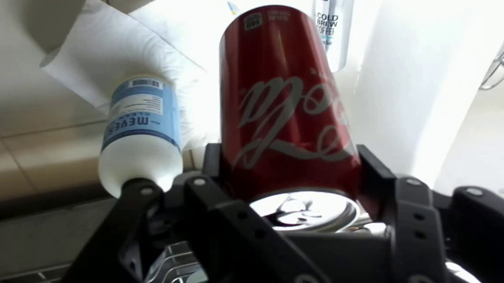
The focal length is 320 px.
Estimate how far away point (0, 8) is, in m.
0.272
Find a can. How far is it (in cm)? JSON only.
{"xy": [291, 162], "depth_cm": 12.6}
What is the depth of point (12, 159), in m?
0.371
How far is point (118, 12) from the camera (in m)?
0.276
